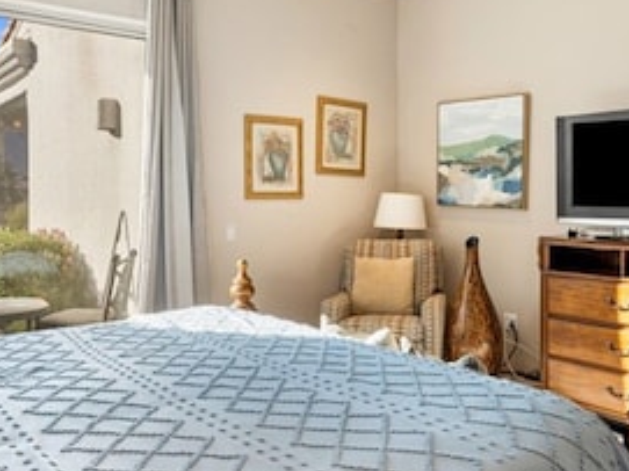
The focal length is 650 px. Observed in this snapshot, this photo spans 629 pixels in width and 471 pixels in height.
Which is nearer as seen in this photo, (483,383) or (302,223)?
(483,383)

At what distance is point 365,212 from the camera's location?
4.94 m

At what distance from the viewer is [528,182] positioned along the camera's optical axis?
4.21 meters

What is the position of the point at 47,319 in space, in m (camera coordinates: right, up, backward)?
(-1.49, -0.46, -3.80)

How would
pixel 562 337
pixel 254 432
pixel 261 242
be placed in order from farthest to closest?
pixel 261 242 > pixel 562 337 > pixel 254 432

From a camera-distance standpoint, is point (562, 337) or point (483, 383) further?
point (562, 337)

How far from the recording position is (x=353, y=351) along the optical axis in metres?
1.97

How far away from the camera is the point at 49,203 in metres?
3.77

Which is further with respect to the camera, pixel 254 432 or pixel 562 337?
pixel 562 337

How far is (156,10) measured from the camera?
3749 mm

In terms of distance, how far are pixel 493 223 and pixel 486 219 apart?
0.07m

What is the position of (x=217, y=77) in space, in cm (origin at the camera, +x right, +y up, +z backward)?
(-60, 100, -411)

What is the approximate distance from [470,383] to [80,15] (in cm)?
312

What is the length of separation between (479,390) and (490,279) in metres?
3.04

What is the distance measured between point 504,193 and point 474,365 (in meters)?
2.47

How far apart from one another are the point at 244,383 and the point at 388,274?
9.18 feet

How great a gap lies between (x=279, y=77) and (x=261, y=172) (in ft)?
2.19

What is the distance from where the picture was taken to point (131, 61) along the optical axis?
397 cm

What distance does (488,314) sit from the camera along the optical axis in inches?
162

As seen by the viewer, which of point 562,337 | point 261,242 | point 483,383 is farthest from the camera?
point 261,242

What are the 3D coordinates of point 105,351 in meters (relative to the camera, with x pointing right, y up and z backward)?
(-0.61, -0.34, -1.99)

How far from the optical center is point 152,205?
376 cm

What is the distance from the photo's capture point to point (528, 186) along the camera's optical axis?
4.22 m
